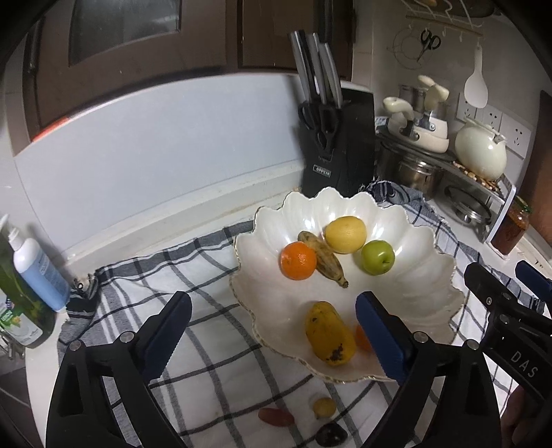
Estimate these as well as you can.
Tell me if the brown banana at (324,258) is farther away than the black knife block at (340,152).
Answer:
No
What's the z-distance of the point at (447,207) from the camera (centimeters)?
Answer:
It's 44.2 cm away.
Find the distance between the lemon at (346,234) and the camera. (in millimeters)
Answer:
The camera is 279 mm from the lemon at (346,234).
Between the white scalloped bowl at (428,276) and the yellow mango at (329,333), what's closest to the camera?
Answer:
The yellow mango is nearer.
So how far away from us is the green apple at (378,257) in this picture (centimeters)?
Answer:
The depth is 25.3 cm.
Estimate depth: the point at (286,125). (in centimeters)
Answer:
I'd say 37.9 cm.
